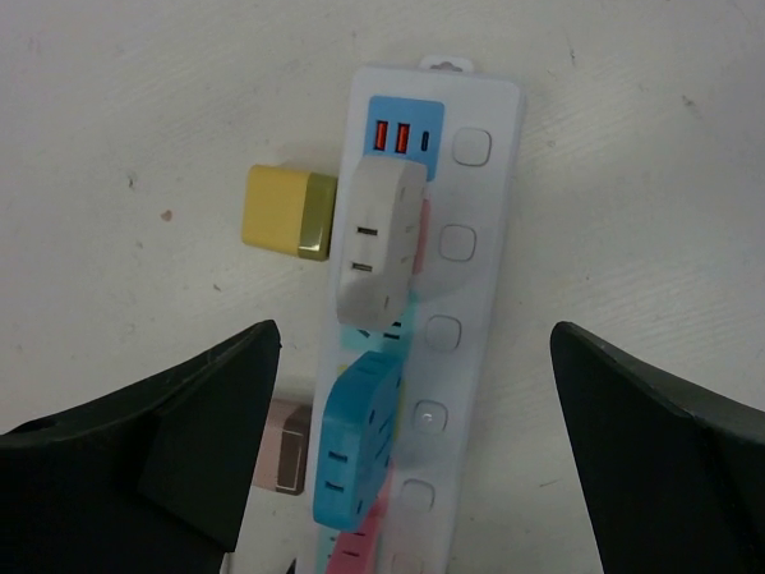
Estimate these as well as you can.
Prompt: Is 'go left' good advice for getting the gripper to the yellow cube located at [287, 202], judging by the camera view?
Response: yes

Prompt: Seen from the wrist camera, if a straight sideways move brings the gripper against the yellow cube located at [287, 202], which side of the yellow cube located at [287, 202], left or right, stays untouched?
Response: left

